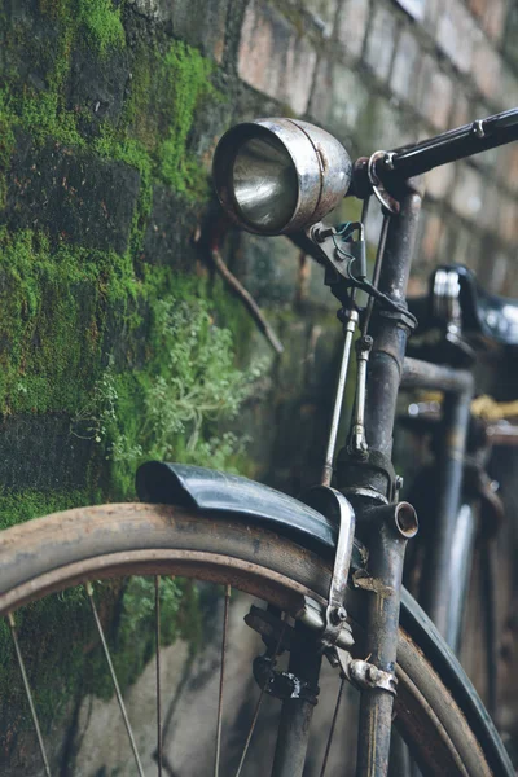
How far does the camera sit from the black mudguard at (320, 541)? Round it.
Approx. 106 centimeters

